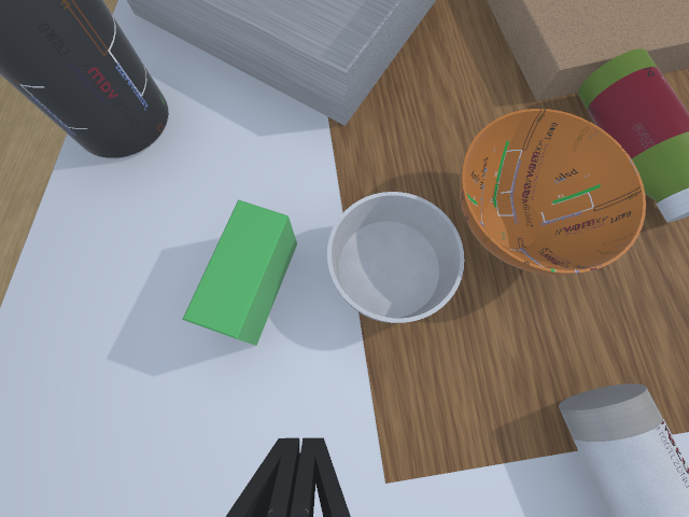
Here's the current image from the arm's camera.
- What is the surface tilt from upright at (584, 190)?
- approximately 32 degrees
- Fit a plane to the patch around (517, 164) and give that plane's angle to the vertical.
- approximately 37 degrees
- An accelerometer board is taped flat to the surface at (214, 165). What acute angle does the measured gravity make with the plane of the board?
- approximately 90 degrees
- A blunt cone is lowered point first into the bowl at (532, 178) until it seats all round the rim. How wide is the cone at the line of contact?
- approximately 9.5 cm
